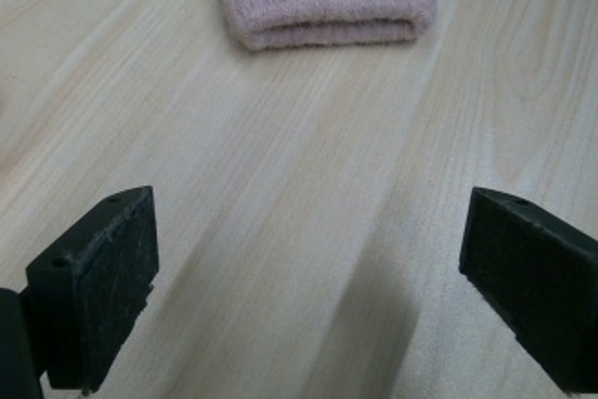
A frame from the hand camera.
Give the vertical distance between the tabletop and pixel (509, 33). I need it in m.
0.000 m
